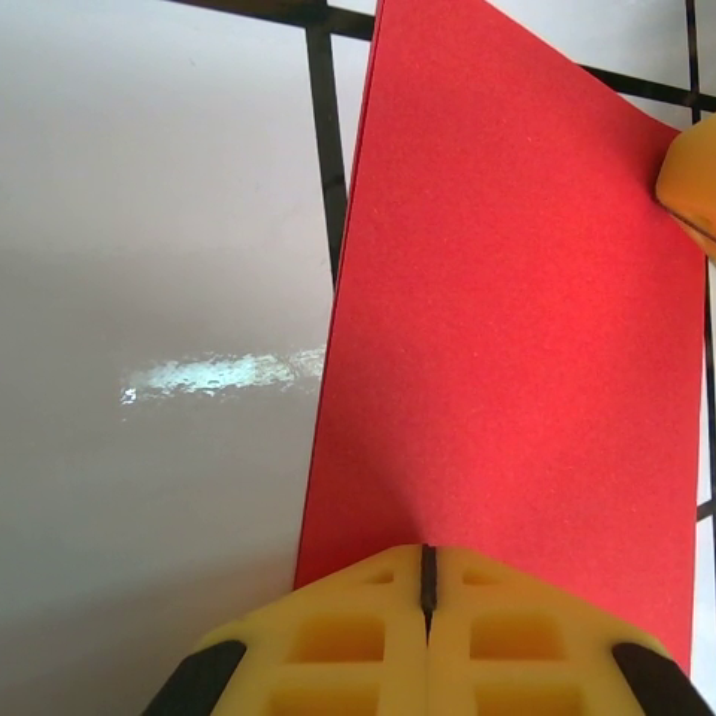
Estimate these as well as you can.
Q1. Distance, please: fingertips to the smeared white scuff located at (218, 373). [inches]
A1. 1.8 in away.

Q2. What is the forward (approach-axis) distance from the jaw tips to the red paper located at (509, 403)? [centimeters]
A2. 2.4 cm more.

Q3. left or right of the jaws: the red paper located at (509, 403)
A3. Right.

